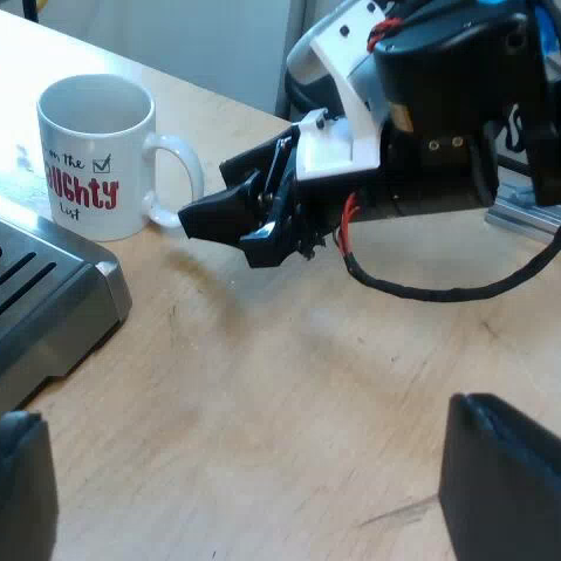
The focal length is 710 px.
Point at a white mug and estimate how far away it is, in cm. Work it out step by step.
Location: (101, 139)
Endpoints: (110, 75), (132, 233)
Apparent span = √((132 − 110)² + (233 − 75)²) = 160 px
Actual span ≈ 11.5 cm
Depth = focal length × actual span ÷ apparent span = 710 × 11.5 ÷ 160 = 51.0 cm
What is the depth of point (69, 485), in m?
0.39
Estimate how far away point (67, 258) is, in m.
0.43
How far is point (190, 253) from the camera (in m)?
0.53
